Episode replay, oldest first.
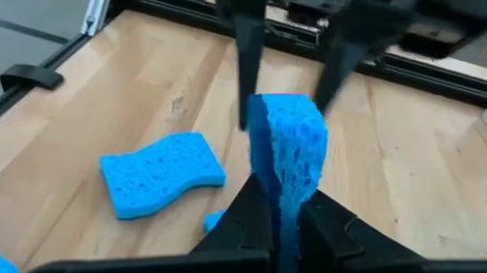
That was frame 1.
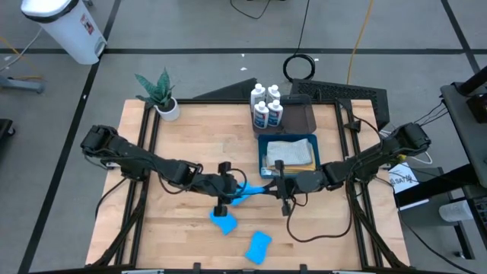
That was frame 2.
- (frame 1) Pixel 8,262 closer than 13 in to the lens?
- Yes.
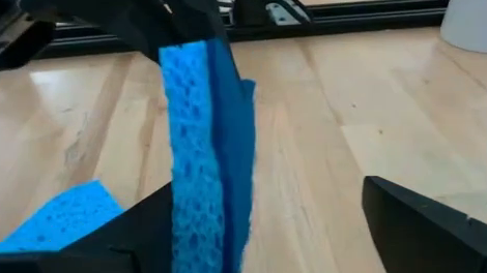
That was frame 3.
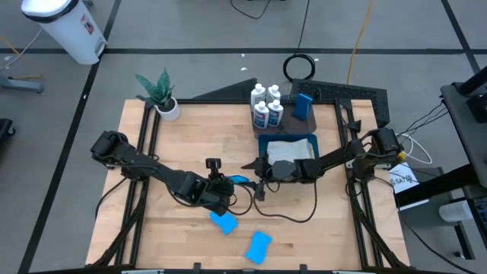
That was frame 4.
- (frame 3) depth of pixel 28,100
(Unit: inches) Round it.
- Approx. 16 in.
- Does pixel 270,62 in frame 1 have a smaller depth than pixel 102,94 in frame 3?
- No.
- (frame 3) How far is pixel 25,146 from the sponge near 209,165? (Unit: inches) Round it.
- Approx. 13 in.
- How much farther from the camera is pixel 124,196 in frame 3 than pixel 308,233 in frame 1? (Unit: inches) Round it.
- 8 in.
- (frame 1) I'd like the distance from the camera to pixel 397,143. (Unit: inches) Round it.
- Approx. 18 in.
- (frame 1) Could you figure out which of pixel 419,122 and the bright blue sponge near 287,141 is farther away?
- Pixel 419,122.
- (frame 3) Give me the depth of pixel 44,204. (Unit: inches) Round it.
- Approx. 11 in.
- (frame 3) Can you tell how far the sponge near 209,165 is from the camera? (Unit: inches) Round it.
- Approx. 3 in.
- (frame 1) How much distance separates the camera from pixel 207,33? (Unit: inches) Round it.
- Approx. 22 in.
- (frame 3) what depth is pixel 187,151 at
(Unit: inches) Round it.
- Approx. 3 in.
